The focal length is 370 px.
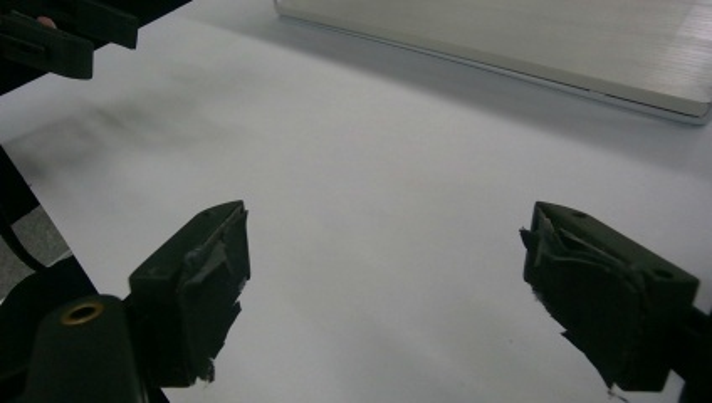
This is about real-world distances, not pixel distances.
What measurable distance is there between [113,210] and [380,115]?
0.206m

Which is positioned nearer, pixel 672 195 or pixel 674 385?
pixel 674 385

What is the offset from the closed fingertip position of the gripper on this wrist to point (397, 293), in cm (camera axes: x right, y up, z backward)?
(1.3, -4.1, -7.5)

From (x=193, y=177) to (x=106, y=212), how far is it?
6.5cm

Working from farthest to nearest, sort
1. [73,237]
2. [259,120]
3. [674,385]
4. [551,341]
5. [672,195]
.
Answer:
1. [259,120]
2. [73,237]
3. [672,195]
4. [551,341]
5. [674,385]

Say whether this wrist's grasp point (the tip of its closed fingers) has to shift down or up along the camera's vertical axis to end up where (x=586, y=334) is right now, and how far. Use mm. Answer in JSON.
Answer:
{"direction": "down", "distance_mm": 22}

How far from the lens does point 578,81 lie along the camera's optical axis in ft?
0.810

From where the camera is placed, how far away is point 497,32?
0.294 metres

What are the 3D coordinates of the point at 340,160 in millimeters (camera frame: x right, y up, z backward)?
(-11, 28, -254)

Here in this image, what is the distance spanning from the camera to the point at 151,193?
0.867ft

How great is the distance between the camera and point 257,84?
333mm

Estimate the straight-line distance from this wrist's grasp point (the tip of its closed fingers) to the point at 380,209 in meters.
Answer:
0.110

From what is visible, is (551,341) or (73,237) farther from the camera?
(73,237)

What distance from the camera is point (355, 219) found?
22.0 centimetres

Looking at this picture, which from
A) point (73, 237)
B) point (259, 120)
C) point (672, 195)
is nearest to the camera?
point (672, 195)

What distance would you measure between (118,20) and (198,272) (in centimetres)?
28.9

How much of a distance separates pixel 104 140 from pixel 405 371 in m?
0.313

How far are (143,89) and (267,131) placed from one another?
16.6 centimetres

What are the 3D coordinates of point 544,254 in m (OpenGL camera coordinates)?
(0.046, -0.013, -0.088)

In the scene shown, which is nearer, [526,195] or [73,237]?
[526,195]

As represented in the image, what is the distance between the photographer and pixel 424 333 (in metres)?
0.172

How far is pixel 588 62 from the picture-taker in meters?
0.251

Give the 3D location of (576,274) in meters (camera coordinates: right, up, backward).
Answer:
(0.048, -0.016, -0.078)

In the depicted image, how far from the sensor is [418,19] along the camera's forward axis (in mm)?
331

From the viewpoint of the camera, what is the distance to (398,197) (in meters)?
0.225

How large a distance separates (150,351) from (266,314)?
0.128 meters

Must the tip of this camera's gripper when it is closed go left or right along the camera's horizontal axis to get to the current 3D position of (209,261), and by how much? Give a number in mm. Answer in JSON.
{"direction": "left", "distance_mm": 39}
